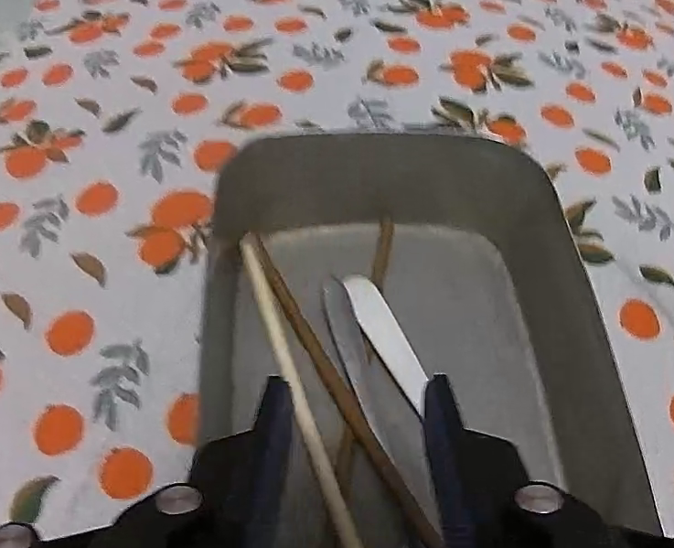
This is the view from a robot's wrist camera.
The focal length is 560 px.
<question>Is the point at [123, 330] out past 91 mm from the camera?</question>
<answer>yes</answer>
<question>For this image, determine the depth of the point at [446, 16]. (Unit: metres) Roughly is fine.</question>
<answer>0.37 m</answer>
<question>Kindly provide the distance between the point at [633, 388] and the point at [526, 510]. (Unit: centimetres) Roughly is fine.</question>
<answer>16 cm</answer>
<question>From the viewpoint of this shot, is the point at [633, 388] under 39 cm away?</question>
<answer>yes</answer>
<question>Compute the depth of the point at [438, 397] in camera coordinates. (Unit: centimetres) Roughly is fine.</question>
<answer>11 cm</answer>
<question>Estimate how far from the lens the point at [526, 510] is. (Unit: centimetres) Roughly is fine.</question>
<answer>7 cm</answer>
